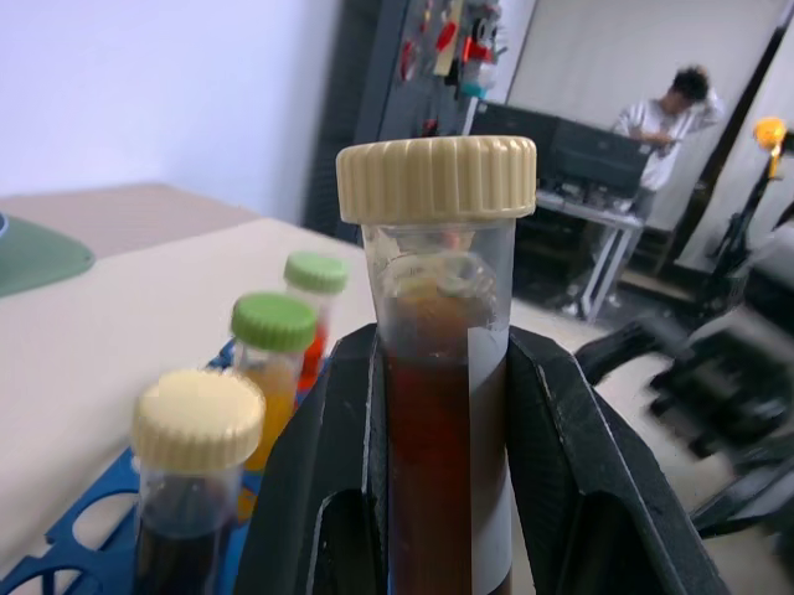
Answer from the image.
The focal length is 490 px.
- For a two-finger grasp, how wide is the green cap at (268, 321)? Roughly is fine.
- 3 cm
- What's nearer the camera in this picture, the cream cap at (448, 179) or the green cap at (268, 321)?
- the cream cap
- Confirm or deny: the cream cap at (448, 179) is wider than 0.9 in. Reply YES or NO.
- NO
